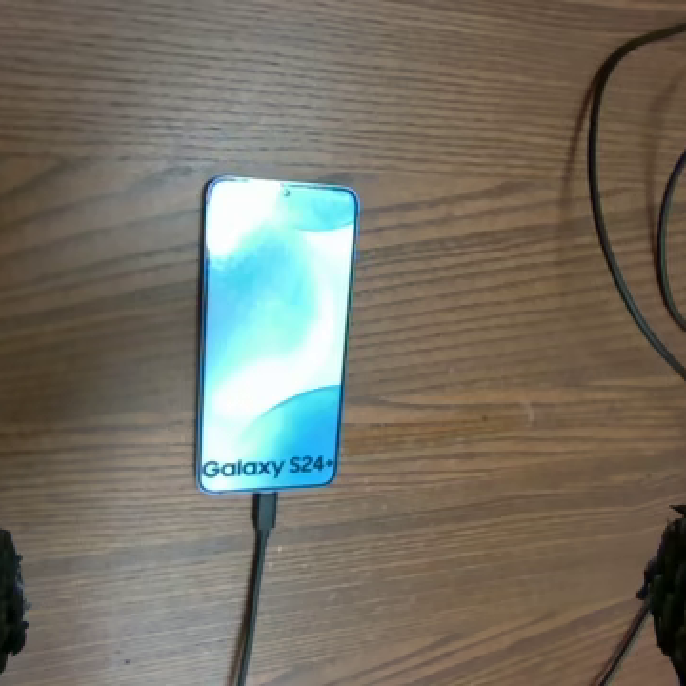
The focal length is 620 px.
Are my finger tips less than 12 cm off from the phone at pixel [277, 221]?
no
